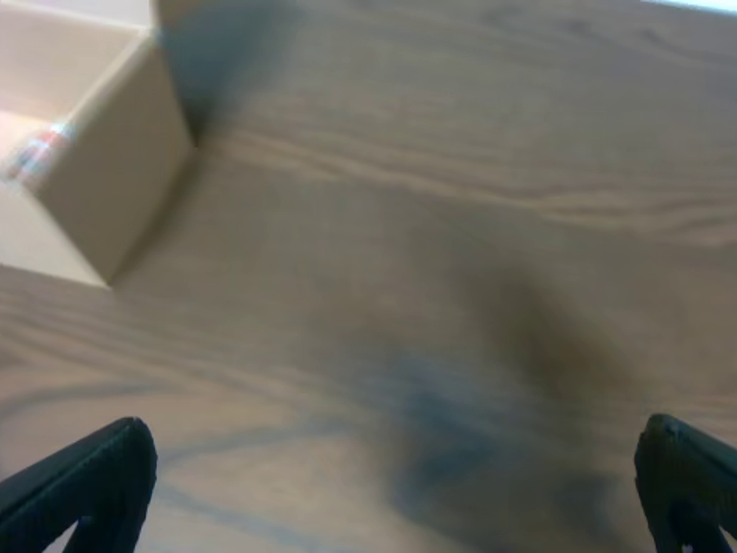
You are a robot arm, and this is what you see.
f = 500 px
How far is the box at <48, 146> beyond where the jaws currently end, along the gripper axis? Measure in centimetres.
17.2 cm from the fingertips.

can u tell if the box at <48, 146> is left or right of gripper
Left, no doubt.

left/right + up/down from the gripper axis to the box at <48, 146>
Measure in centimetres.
Move the gripper 16.8 cm left and 2.8 cm up.

